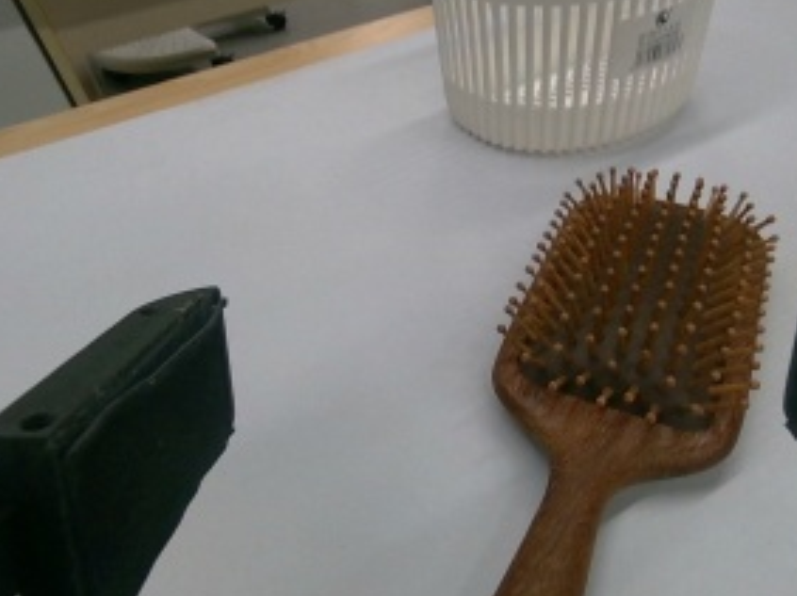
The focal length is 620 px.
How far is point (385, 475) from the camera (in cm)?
20.4
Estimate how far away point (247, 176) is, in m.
0.344
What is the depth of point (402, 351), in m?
0.243
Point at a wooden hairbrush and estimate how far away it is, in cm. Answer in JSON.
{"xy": [626, 360], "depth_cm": 20.3}
